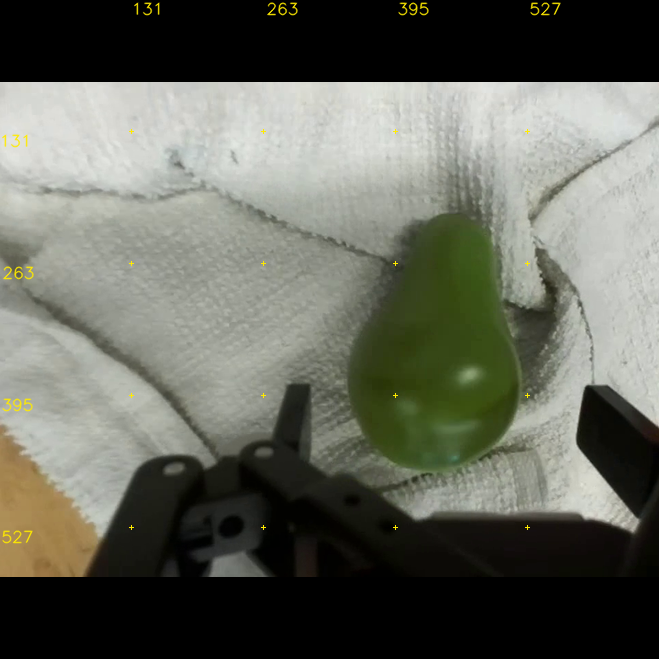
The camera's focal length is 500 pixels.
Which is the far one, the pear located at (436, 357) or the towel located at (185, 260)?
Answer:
towel
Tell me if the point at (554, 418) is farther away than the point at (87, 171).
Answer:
yes
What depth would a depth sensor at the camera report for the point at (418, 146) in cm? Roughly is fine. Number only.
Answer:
19
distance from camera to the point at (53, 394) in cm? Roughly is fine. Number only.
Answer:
19
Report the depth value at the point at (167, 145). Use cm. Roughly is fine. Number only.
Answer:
17
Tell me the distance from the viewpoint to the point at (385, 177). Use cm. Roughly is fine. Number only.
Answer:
20
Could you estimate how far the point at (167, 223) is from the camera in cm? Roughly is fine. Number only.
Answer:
19
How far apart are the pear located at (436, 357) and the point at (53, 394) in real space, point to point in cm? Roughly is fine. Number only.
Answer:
14
